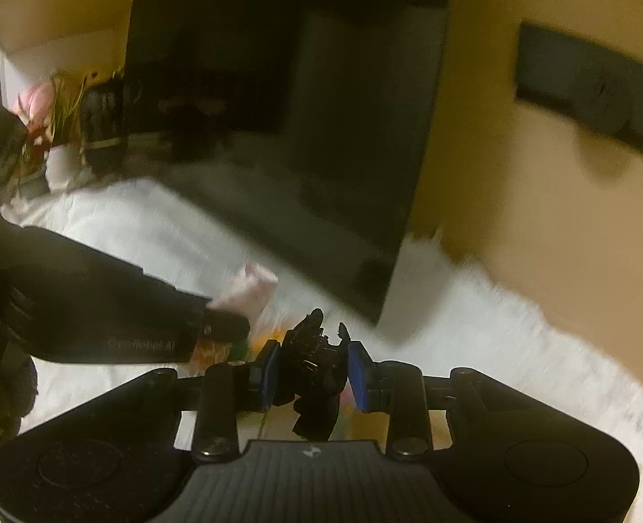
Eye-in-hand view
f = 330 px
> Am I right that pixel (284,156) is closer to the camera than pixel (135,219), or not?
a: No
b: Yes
b: Yes
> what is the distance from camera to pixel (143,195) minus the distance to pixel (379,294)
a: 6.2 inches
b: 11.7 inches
b: 11.7 inches
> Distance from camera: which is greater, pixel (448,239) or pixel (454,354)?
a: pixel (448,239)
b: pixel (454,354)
a: pixel (448,239)
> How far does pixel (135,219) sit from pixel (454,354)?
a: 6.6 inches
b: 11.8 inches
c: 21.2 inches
c: 21.2 inches
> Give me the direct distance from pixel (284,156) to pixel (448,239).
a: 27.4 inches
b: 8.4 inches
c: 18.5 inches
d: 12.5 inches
b: 8.4 inches
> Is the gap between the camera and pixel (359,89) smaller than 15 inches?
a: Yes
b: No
a: Yes
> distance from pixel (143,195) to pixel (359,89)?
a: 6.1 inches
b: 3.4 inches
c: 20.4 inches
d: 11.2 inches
c: 20.4 inches
